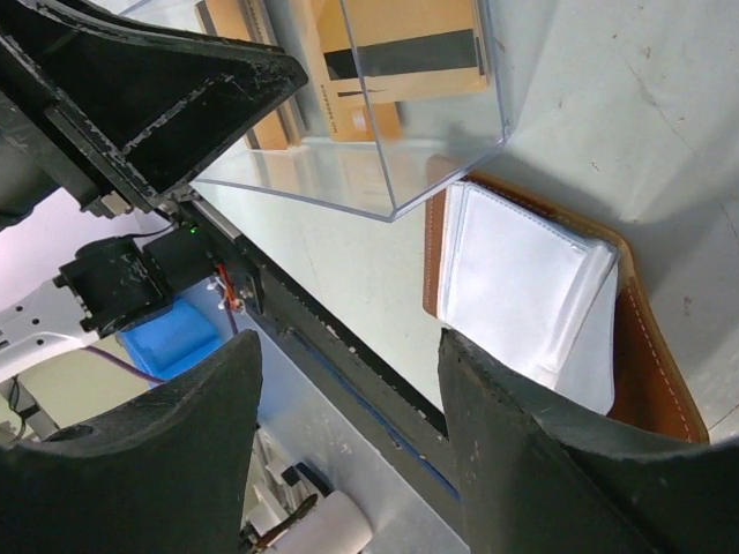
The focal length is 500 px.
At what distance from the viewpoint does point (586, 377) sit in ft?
0.704

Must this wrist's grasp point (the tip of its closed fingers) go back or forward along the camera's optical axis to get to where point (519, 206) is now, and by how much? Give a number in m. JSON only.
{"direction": "forward", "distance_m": 0.046}

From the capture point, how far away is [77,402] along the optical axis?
923mm

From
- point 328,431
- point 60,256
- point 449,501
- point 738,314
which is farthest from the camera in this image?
point 60,256

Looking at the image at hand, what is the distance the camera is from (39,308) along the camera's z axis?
16.80 inches

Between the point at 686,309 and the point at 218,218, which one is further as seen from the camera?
the point at 218,218

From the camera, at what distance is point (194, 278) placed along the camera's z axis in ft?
1.697

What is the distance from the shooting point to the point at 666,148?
0.149 meters

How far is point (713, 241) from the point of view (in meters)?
0.153

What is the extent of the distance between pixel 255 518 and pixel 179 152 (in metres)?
1.037

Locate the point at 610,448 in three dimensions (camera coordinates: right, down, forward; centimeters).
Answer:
(3.0, 2.1, 6.3)

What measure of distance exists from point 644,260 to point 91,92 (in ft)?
0.663

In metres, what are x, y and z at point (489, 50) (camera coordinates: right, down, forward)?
(0.042, -0.080, 0.177)

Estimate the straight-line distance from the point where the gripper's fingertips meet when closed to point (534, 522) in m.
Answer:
0.084

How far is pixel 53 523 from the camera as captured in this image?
49 mm

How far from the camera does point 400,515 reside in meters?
0.517

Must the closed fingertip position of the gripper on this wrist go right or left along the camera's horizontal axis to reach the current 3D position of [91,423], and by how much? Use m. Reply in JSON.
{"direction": "left", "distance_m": 0.039}

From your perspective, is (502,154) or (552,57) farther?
(502,154)

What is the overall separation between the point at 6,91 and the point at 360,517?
611 millimetres

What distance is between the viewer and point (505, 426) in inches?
3.39

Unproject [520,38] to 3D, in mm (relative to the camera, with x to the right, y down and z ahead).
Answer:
(50, -79, 166)

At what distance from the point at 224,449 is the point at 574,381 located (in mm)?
169

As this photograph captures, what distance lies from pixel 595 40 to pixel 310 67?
0.468ft

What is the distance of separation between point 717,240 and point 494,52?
94 mm

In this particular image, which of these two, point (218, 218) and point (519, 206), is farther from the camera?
point (218, 218)

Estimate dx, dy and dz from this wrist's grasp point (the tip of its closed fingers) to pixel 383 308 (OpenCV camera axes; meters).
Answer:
(0.015, 0.003, 0.180)

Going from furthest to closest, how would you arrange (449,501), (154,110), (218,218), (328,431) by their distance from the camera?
(328,431) → (218,218) → (449,501) → (154,110)
